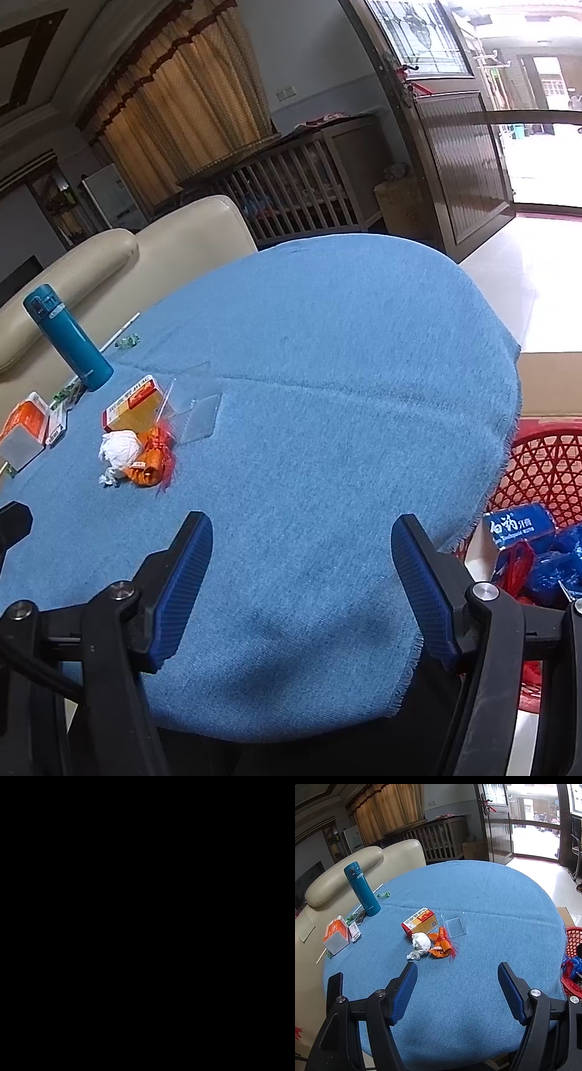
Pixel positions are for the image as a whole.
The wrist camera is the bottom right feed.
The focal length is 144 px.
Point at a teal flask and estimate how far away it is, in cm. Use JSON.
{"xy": [361, 888], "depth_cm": 42.3}
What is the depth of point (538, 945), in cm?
27.7
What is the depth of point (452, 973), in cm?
27.4
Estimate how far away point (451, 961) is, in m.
0.29
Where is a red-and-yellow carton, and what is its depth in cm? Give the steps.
Pixel: (420, 921)
Opposite edges: (405, 933), (434, 914)
Apparent size = sqrt((434 - 405)**2 + (933 - 914)**2) = 35 px
Actual size ~ 8.5 cm
Depth = focal length * actual size / apparent size = 144 * 8.5 / 35 = 35.0 cm
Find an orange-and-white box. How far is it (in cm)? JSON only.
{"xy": [336, 935], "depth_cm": 35.7}
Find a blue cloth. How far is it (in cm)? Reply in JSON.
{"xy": [480, 911], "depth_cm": 39.2}
